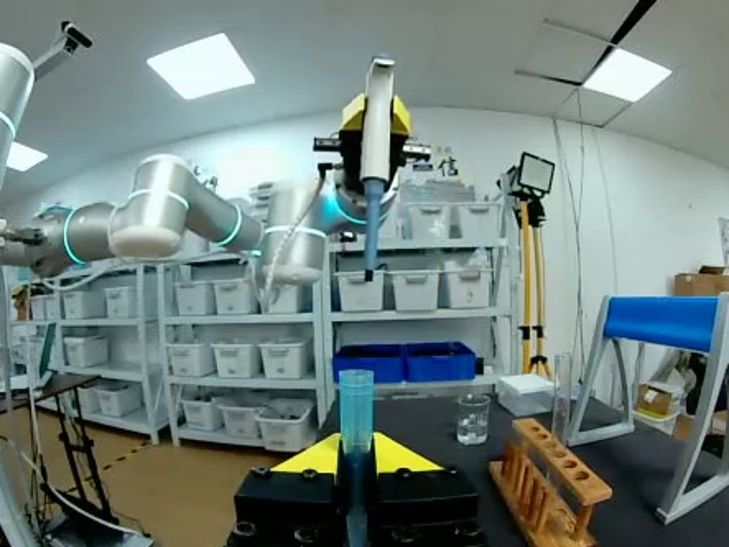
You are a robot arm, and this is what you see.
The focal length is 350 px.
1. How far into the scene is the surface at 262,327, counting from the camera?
Roughly 2.50 m.
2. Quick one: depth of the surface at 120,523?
Looks like 1.02 m.
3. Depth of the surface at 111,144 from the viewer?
About 2.58 m from the camera.
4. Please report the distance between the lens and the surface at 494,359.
2.35 m, roughly.
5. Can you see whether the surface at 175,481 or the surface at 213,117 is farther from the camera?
The surface at 213,117 is further away.
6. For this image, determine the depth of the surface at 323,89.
Its depth is about 2.41 m.
